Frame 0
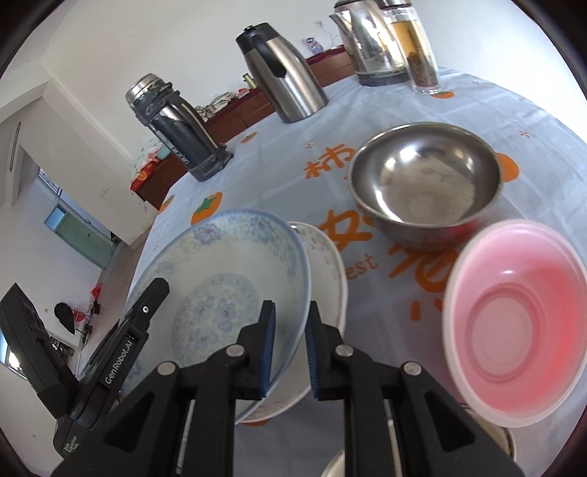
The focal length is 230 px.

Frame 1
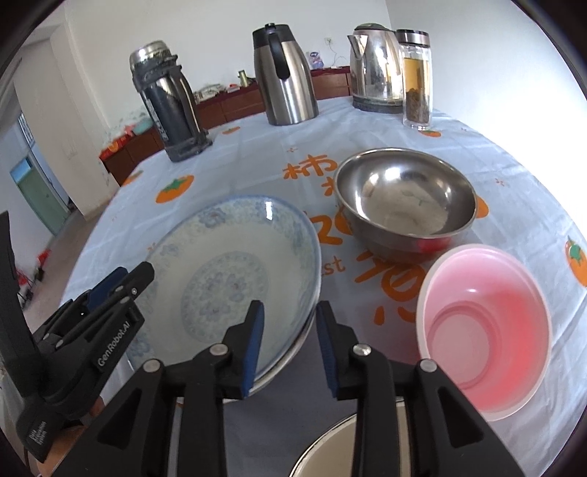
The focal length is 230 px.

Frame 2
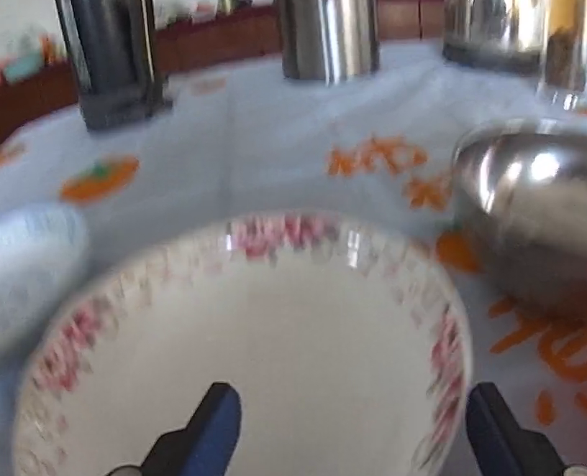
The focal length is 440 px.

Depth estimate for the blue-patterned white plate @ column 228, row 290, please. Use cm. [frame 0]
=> Close to 17.8 centimeters.
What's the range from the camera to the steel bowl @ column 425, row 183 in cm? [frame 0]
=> Around 15.7 centimeters.
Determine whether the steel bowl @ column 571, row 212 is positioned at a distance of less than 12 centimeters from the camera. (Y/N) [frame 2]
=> N
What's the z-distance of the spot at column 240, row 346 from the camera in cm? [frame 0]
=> Around 7.9 centimeters.
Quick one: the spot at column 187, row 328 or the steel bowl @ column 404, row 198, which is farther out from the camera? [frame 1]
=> It would be the steel bowl @ column 404, row 198.
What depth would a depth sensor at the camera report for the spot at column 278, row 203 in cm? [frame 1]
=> Roughly 17.9 centimeters.
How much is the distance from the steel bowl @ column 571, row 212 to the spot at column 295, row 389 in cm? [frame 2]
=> Just about 16.4 centimeters.
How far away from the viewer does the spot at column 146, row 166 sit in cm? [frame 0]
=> Approximately 210.5 centimeters.
